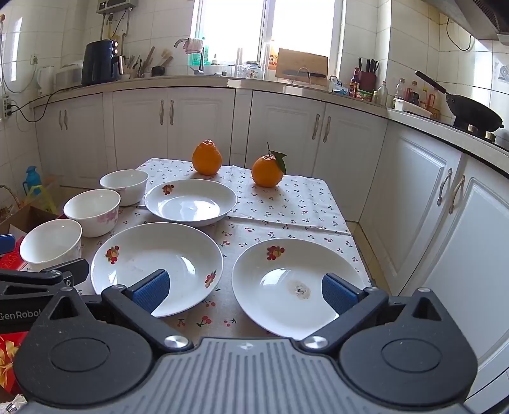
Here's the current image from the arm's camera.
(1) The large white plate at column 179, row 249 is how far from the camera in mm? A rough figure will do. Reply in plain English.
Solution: Around 355 millimetres.
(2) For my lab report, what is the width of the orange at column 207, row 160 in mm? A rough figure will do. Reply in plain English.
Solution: It measures about 80 millimetres.
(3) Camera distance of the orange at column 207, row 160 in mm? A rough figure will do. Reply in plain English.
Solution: Depth: 610 millimetres.
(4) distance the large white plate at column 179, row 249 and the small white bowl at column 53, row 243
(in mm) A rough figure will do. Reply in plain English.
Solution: About 218 millimetres, straight-line.
